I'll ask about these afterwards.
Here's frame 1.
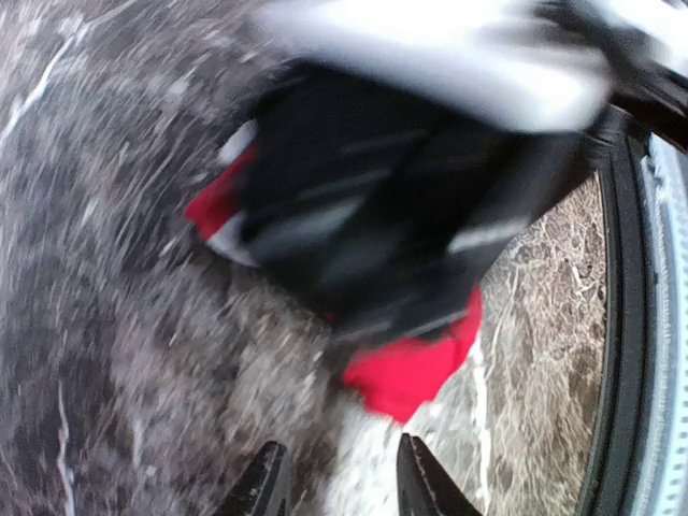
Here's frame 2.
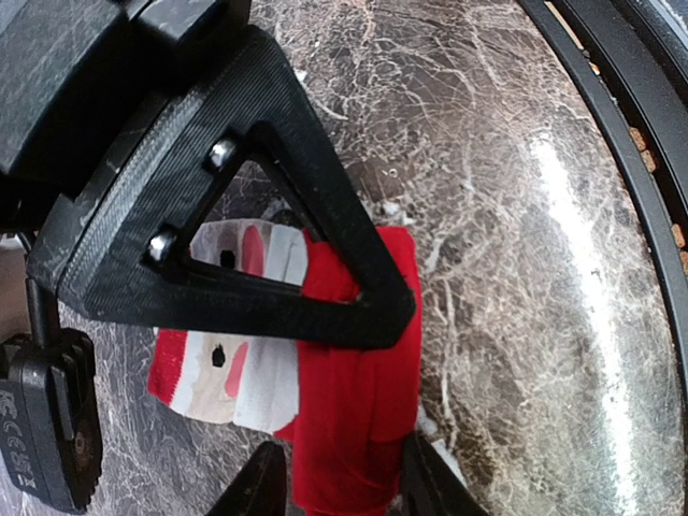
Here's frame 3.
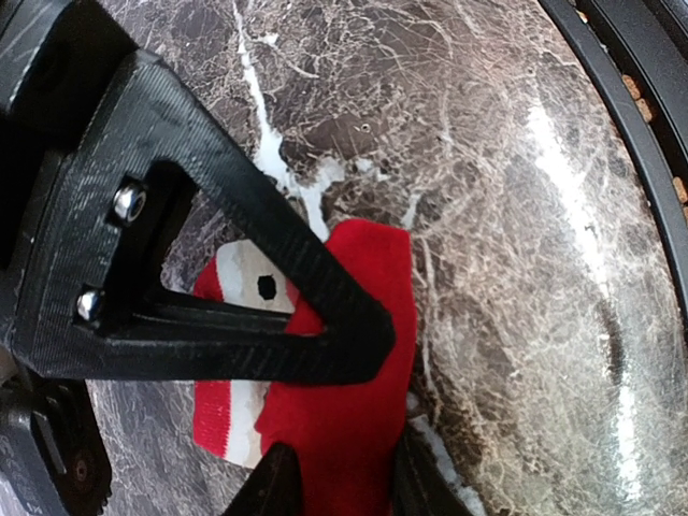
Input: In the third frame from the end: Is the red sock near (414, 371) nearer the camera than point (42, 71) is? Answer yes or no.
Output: yes
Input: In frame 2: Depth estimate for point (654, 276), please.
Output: 84 millimeters
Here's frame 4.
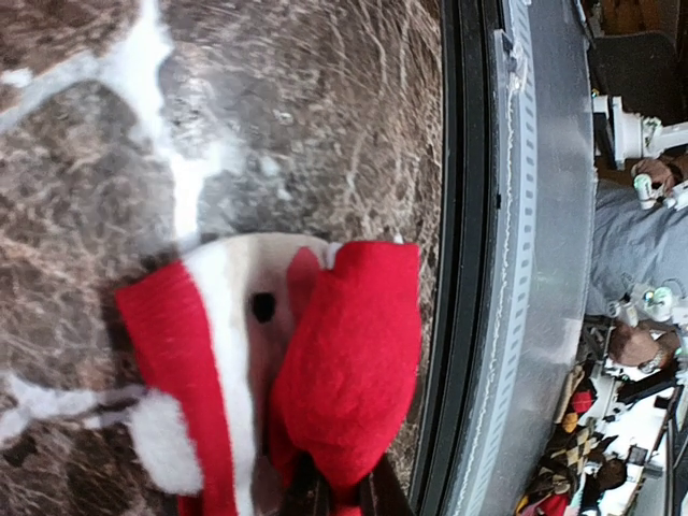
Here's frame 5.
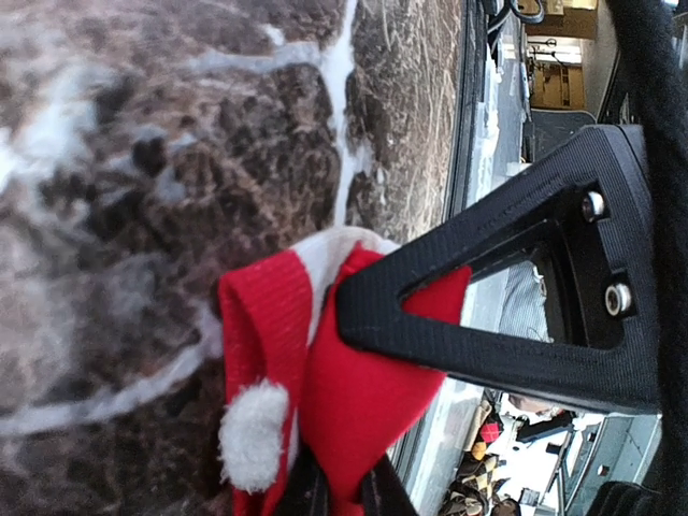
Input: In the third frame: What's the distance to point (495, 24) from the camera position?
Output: 99 millimeters
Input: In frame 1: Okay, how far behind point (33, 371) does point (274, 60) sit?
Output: 59 millimeters
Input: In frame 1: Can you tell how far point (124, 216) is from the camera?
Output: 132 millimeters
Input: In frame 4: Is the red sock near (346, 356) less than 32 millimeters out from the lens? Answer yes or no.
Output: no
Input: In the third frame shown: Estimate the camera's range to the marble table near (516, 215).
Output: 93 millimeters
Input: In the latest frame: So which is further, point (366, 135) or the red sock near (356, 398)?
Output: point (366, 135)
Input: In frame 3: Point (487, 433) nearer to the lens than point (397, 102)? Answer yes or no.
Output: yes
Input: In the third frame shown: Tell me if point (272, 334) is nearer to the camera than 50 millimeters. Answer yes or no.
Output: no
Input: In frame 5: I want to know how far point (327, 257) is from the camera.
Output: 80 millimeters
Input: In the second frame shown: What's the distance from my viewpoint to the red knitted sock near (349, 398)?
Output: 95 millimeters
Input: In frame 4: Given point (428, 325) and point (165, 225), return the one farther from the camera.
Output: point (428, 325)
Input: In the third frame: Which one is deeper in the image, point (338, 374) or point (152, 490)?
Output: point (152, 490)
